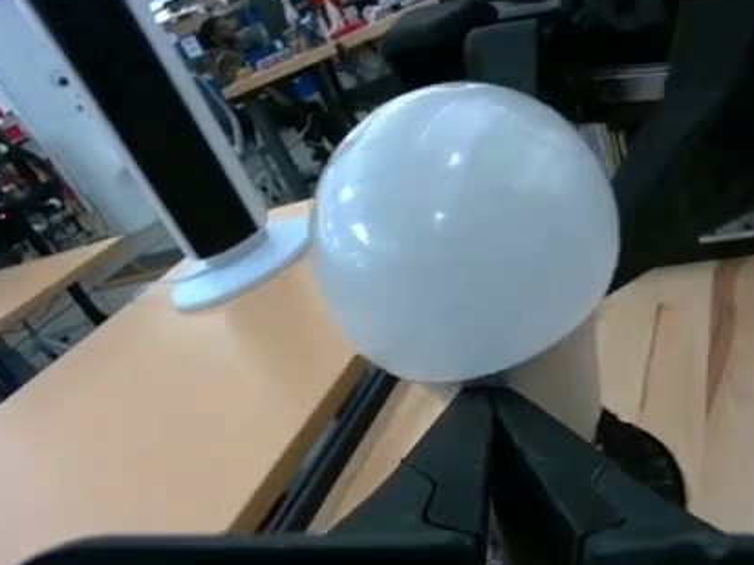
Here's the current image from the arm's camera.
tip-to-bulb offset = 6 millimetres to the left, 36 millimetres up, 3 millimetres back
